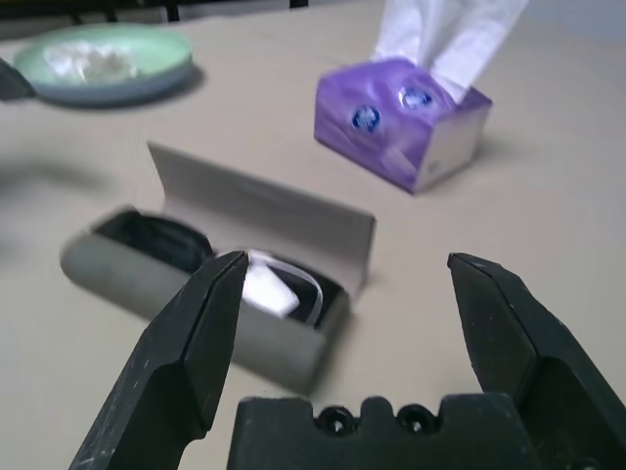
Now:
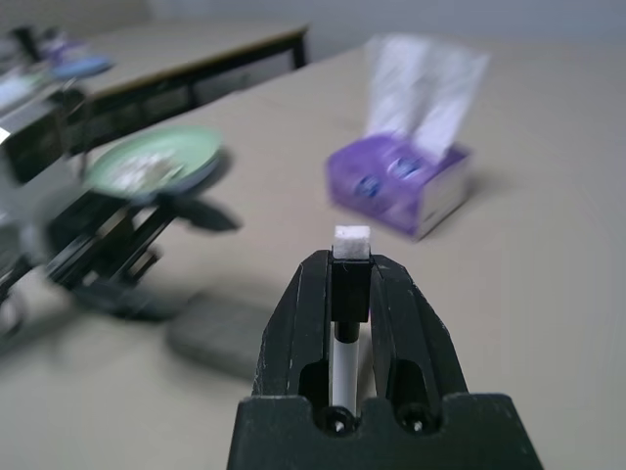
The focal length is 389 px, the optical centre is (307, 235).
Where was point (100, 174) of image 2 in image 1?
[33, 62]
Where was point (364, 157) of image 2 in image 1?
[367, 80]
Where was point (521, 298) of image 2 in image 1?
[536, 276]
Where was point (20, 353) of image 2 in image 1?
out of view
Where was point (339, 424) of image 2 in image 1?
on the gripper
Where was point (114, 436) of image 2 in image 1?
out of view
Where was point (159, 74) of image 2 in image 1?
out of view
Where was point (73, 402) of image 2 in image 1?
out of view
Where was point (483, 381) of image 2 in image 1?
hidden
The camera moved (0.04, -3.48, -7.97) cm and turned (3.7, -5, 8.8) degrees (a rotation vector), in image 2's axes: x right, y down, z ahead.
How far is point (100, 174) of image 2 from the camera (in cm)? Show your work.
In image 1: (33, 62)
Lens distortion: small
With the camera's turn undone = (33, 62) rotated by (-3.7, 5, -8.8) degrees = (67, 137)
Parallax in y = 137 − 174 = -37 px
Pixels from centre = 137 − 235 = -98 px
Depth = (focal length × move down − pixels from centre × move ahead) ÷ parallax = (389 × (-3.48) − (-98) × (-7.97)) ÷ (-37) = (-1353.72 − 781.06) ÷ (-37) = -2134.78 ÷ (-37) = 57.7 cm
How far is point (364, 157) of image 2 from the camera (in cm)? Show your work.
In image 1: (367, 80)
Lens distortion: small
With the camera's turn undone = (367, 80) rotated by (-3.7, 5, -8.8) degrees = (378, 97)
Parallax in y = 97 − 157 = -60 px
Pixels from centre = 97 − 235 = -138 px
Depth = (focal length × move down − pixels from centre × move ahead) ÷ parallax = (389 × (-3.48) − (-138) × (-7.97)) ÷ (-60) = (-1353.72 − 1099.86) ÷ (-60) = -2453.58 ÷ (-60) = 40.9 cm
